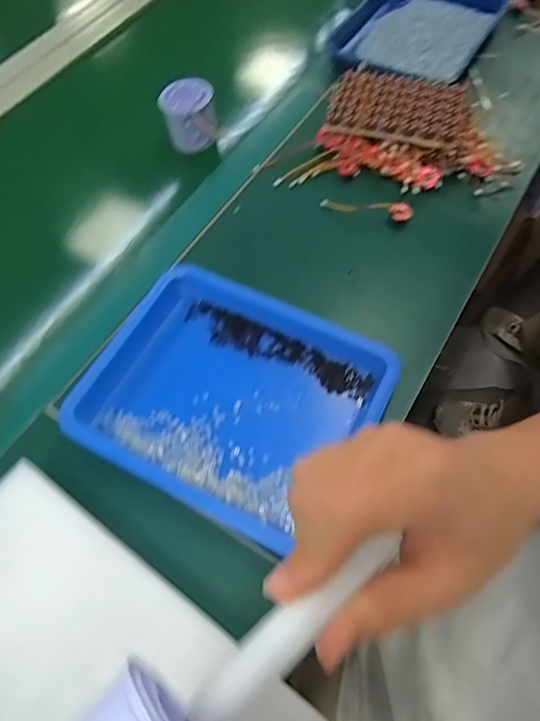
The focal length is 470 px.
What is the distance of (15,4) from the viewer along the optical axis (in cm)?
113.2

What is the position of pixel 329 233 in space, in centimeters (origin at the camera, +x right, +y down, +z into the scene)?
(6.6, -14.1, 52.2)

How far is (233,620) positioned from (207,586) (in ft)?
0.090

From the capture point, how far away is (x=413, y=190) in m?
0.467

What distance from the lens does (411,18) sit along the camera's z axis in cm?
62.5

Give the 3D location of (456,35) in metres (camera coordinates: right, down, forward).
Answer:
(0.236, -0.410, 0.594)

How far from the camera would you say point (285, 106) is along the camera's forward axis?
1.833 feet

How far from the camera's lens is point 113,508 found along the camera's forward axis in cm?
34.1

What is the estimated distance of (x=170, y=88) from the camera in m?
0.515

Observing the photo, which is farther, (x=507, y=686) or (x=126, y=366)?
(x=126, y=366)

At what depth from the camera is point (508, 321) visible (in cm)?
120.8

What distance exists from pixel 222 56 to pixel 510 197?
1.272 m

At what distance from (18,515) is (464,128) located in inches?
22.35

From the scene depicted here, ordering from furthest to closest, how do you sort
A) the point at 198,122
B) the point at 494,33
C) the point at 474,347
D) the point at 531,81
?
the point at 474,347 > the point at 494,33 > the point at 531,81 > the point at 198,122

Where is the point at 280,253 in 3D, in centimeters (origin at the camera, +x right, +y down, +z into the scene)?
(1.2, -12.5, 55.3)

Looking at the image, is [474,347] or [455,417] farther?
[474,347]

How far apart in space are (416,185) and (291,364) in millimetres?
234

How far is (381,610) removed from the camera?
0.549ft

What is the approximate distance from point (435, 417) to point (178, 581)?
3.011ft

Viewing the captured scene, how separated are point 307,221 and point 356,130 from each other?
0.102 m

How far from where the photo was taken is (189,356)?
1.307 ft

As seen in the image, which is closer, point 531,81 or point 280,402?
point 280,402

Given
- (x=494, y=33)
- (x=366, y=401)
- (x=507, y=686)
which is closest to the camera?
(x=507, y=686)
